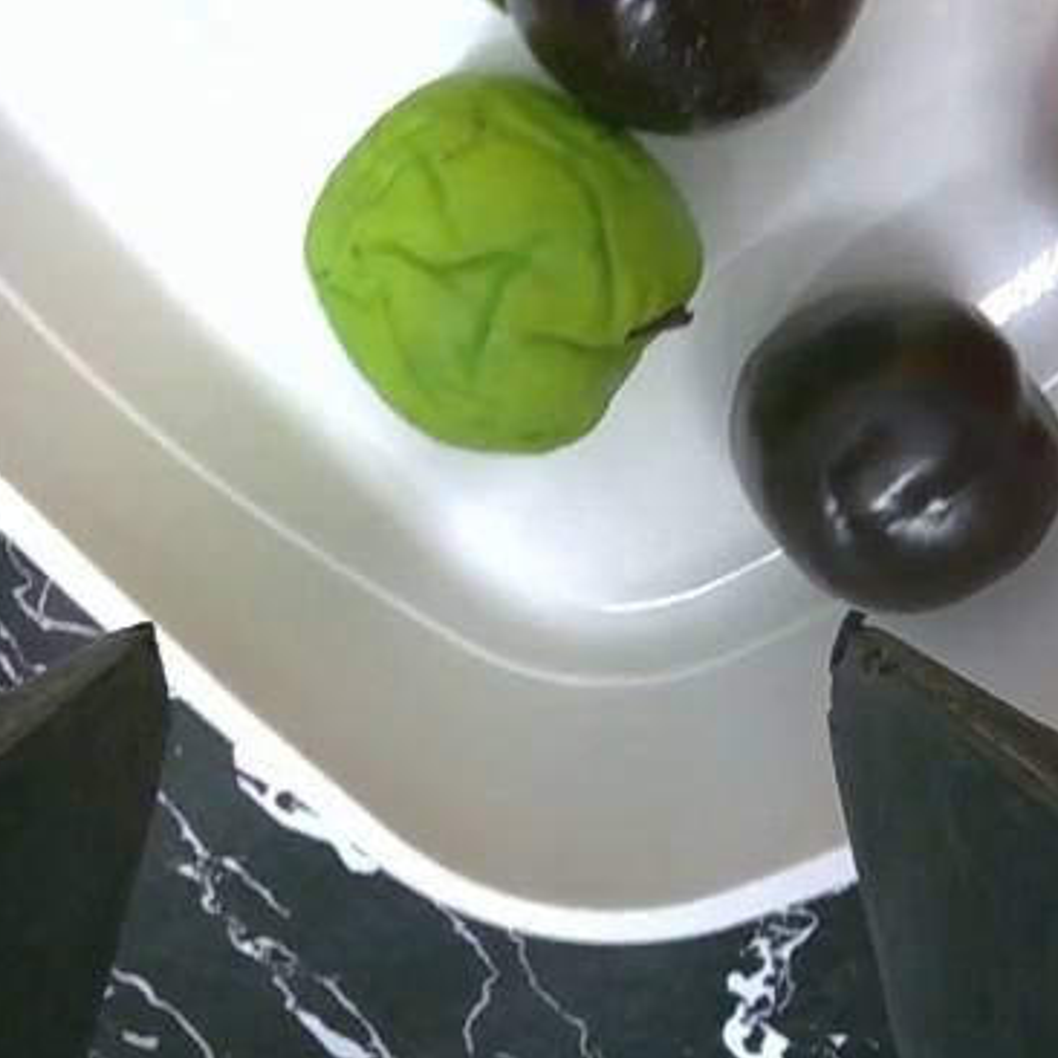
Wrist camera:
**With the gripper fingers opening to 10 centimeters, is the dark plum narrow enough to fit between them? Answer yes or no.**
yes

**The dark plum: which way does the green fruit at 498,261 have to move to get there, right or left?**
right

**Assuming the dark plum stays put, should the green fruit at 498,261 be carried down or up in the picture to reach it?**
down

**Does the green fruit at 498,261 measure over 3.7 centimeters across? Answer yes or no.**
yes

